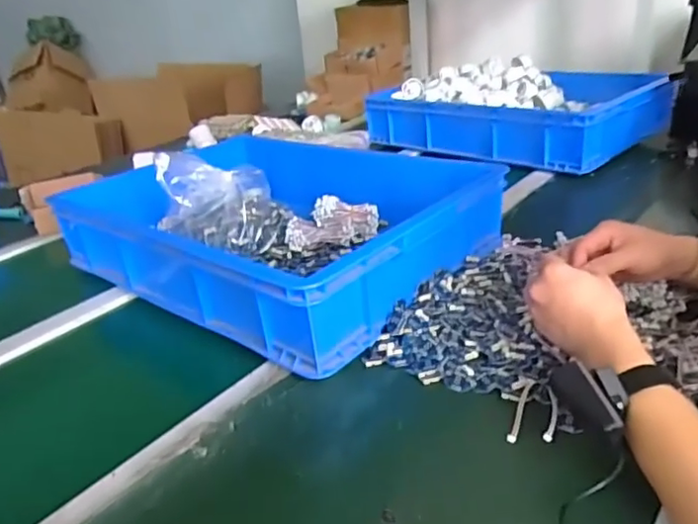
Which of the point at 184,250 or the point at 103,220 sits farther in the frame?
the point at 103,220

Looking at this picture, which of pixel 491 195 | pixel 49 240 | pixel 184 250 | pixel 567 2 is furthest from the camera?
pixel 567 2

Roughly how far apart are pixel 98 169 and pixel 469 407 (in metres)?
2.348

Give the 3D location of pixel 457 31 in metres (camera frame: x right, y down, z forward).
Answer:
(0.388, -0.828, 2.055)

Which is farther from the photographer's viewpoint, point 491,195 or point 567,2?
point 567,2

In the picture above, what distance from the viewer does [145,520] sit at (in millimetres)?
460

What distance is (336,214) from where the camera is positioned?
88.1 cm

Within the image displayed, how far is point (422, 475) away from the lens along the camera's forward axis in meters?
0.489

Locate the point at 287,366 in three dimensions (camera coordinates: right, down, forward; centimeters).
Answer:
(-6.7, 11.3, 61.9)

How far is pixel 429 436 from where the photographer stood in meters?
0.530

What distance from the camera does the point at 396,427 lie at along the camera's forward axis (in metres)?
0.543

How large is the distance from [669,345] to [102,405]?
28.71 inches

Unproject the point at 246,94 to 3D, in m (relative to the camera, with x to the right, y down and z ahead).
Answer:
(-0.425, -0.696, 2.379)

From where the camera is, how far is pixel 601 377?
0.459m

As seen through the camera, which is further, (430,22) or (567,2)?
(430,22)

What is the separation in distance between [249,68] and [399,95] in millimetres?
1192

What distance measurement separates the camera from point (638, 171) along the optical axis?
1.136 m

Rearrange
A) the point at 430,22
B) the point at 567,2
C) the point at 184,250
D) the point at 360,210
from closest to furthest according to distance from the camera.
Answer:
the point at 184,250
the point at 360,210
the point at 567,2
the point at 430,22

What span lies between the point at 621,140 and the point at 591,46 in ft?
2.100

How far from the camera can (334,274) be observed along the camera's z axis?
582 mm

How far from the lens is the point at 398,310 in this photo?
2.253ft

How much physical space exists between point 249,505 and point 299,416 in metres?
0.112

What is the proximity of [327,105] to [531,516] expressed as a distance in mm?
1545
